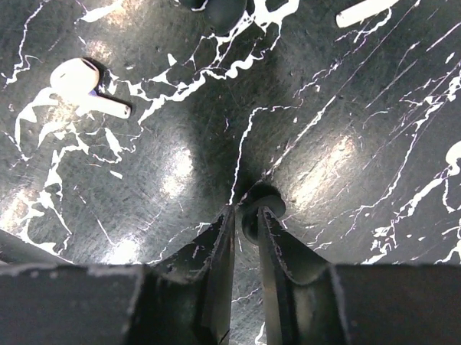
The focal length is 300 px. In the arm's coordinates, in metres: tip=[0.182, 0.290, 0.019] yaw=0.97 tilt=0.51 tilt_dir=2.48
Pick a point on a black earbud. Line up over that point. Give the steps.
Black earbud: at (225, 8)
Spot straight below the gripper: (244, 207)
Gap right in the image ≈ -0.006 m
Gap up in the image ≈ 0.089 m
Image right, in the arm's axes = (cos(yaw), sin(yaw)) = (cos(0.97), sin(0.97)) = (0.565, 0.825)
Image up, in the arm's axes = (-sin(yaw), cos(yaw)) = (-0.825, 0.565)
Move = gap right × image right + gap up × image up = -0.006 × (0.565, 0.825) + 0.089 × (-0.825, 0.565) = (-0.077, 0.045) m
Target = tip + move = (0.182, 0.290) + (-0.077, 0.045) = (0.105, 0.335) m
Distance to move = √((-0.077)² + 0.045²) = 0.089 m
Lined up to begin with (within 0.02 m)? 0.089 ≥ 0.02, so no
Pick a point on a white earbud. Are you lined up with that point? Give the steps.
White earbud: at (73, 79)
Spot straight below the gripper: (244, 207)
Gap right in the image ≈ -0.069 m
Gap up in the image ≈ 0.065 m
Image right, in the arm's axes = (cos(yaw), sin(yaw)) = (cos(0.97), sin(0.97)) = (0.565, 0.825)
Image up, in the arm's axes = (-sin(yaw), cos(yaw)) = (-0.825, 0.565)
Move = gap right × image right + gap up × image up = -0.069 × (0.565, 0.825) + 0.065 × (-0.825, 0.565) = (-0.093, -0.020) m
Target = tip + move = (0.182, 0.290) + (-0.093, -0.020) = (0.089, 0.270) m
Distance to move = √((-0.093)² + (-0.020)²) = 0.095 m
Lined up (within 0.02 m)? 0.095 ≥ 0.02, so no
